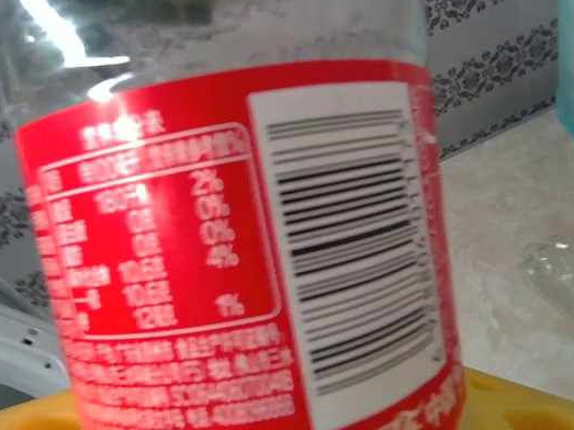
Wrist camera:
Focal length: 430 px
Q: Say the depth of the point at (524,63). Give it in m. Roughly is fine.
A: 0.70 metres from the camera.
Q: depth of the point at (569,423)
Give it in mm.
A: The depth is 67 millimetres.
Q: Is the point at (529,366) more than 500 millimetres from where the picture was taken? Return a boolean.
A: False
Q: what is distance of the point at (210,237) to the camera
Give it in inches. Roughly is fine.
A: 2 inches.
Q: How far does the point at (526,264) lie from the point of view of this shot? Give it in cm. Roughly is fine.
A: It's 47 centimetres away.
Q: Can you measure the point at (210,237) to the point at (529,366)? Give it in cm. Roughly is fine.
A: Roughly 44 centimetres.
